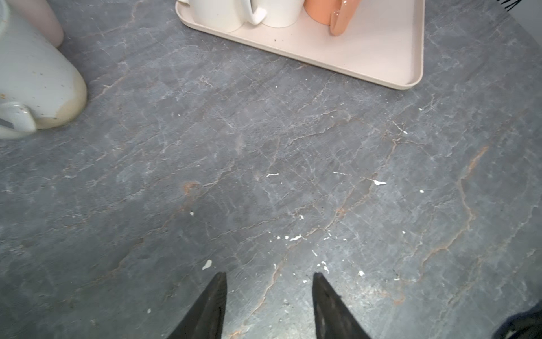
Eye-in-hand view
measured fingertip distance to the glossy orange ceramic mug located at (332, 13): 35 cm.
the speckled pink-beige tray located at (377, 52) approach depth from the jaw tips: 28 cm.
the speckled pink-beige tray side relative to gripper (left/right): Right.
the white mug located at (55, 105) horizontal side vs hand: Left.
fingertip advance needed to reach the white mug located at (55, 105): 16 cm.
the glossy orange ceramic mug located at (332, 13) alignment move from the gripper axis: Right by 10 cm; up by 16 cm.
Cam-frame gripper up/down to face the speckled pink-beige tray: Up.
